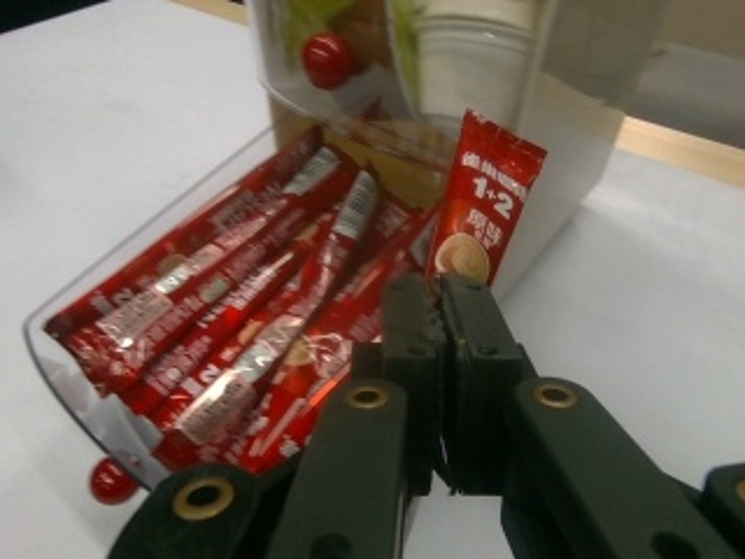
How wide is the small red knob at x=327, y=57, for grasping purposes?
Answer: 0.016 m
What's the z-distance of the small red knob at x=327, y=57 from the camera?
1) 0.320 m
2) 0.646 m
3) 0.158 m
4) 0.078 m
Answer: 3
